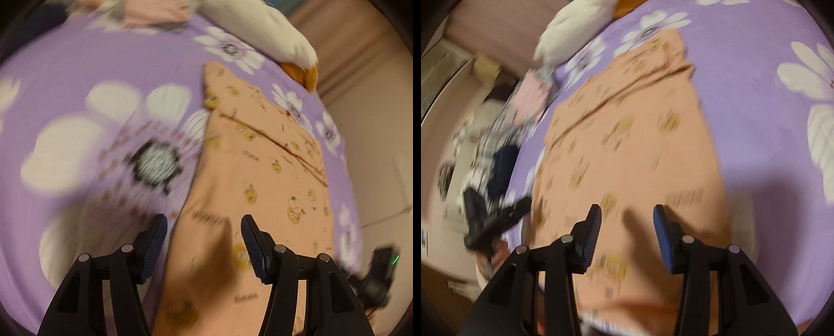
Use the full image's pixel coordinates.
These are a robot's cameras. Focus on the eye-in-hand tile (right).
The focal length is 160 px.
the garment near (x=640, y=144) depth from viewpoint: 17 cm
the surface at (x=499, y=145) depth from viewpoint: 79 cm
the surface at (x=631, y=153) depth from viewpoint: 17 cm
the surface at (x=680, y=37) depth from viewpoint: 20 cm
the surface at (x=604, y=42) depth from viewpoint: 43 cm
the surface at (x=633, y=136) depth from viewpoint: 18 cm
